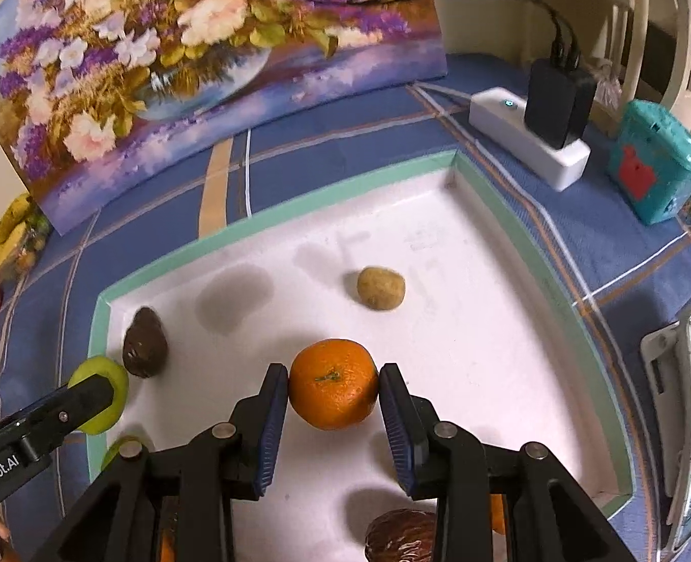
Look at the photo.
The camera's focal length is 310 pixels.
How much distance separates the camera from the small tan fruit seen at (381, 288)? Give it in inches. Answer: 6.2 inches
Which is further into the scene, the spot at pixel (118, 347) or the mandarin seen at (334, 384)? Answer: the spot at pixel (118, 347)
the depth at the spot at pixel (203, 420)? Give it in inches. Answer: 6.2 inches
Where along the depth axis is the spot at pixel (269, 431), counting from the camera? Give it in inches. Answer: 3.1 inches
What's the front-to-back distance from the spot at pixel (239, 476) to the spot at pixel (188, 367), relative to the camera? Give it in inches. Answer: 4.5 inches
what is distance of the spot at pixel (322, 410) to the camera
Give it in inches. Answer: 4.2 inches
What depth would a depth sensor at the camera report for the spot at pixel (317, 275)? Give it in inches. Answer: 7.5 inches
